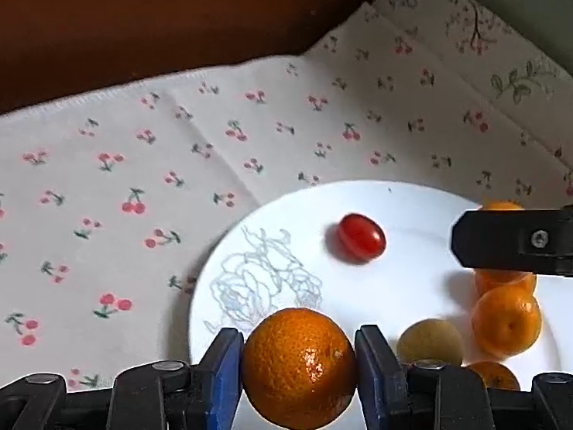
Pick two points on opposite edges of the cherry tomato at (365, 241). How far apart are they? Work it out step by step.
Real size ≈ 2.6 cm
Edges: (342, 219), (379, 255)
Apparent size = √((379 - 342)² + (255 - 219)²) = 52 px
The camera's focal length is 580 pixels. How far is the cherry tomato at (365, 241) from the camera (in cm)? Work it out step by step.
Depth = focal length · real size / apparent size = 580 · 2.6 / 52 = 29.0 cm
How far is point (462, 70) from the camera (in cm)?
37.3
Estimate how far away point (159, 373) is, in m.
0.103
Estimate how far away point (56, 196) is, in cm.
28.7
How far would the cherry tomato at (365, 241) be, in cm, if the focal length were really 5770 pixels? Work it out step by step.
Depth = focal length · real size / apparent size = 5770 · 2.6 / 52 = 288.5 cm
